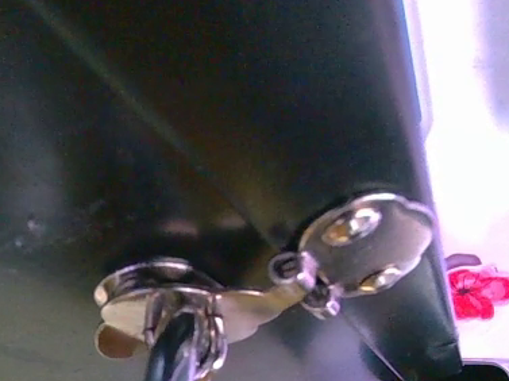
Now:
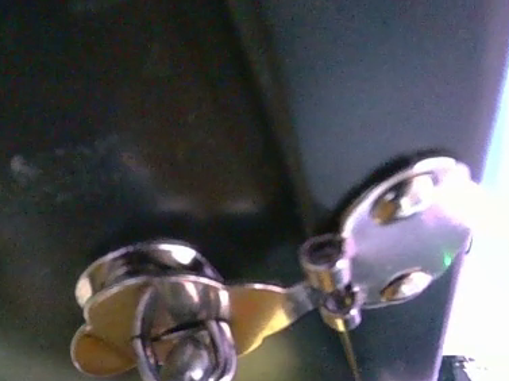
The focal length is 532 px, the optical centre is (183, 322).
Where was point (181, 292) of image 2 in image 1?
moved
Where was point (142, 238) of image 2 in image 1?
moved
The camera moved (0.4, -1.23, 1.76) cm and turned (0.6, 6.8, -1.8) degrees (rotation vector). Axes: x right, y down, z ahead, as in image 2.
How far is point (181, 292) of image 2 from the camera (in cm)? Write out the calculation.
Same point in image 1: it moved, so can't triangulate
Depth by eye ≈ 6.2 cm
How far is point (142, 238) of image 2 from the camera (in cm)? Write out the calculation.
Same point in image 1: it moved, so can't triangulate
Depth by eye ≈ 5.9 cm
